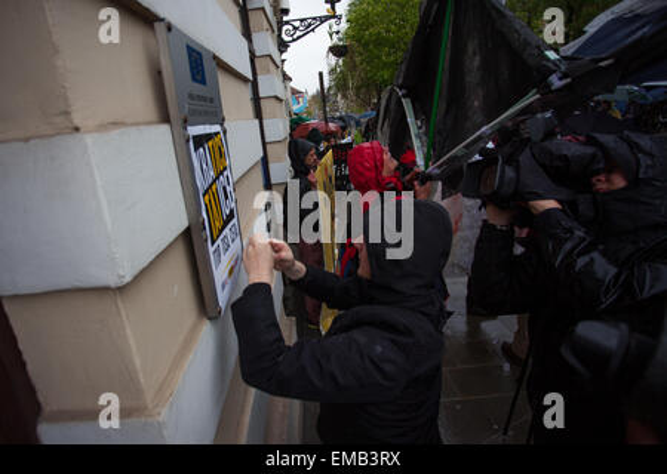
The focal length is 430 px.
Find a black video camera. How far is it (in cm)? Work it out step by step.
Position in the image: (546, 154)
Opposite edges: (464, 174), (599, 150)
Span in the image = √((599 − 464)² + (174 − 150)²) = 137 px
Physical span ≈ 38.5 cm
Depth = focal length × physical span / span in the image = 430 × 38.5 / 137 = 120.8 cm
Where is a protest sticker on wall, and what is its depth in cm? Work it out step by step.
Position in the image: (217, 205)
Opposite edges: (205, 125), (224, 307)
Span in the image = √((224 − 205)² + (307 − 125)²) = 183 px
Physical span ≈ 42.6 cm
Depth = focal length × physical span / span in the image = 430 × 42.6 / 183 = 100.1 cm
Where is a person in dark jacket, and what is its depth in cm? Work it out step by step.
Position in the image: (359, 339)
Opposite edges: (264, 390), (448, 254)
Span in the image = √((448 − 264)² + (390 − 254)²) = 229 px
Physical span ≈ 51.2 cm
Depth = focal length × physical span / span in the image = 430 × 51.2 / 229 = 96.1 cm
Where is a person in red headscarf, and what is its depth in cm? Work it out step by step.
Position in the image: (369, 179)
Opposite edges: (346, 276), (384, 147)
Span in the image = √((384 − 346)² + (276 − 147)²) = 134 px
Physical span ≈ 66.6 cm
Depth = focal length × physical span / span in the image = 430 × 66.6 / 134 = 213.7 cm
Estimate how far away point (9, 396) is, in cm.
66.3
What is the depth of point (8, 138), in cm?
59.9
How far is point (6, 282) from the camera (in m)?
0.640
